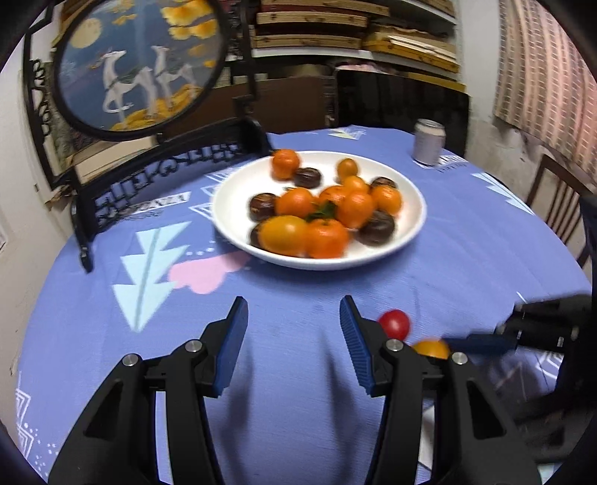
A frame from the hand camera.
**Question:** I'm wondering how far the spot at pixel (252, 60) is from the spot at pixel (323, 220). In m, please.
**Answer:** 0.357 meters

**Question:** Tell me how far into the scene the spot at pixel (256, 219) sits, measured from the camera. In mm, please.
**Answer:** 262 millimeters

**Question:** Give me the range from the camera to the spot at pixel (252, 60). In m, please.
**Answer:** 0.321 meters

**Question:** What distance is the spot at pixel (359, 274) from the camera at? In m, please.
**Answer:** 0.210 meters

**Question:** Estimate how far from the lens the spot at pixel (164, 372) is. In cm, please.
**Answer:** 6.3 centimeters

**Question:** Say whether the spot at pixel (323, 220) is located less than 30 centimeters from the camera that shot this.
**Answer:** yes

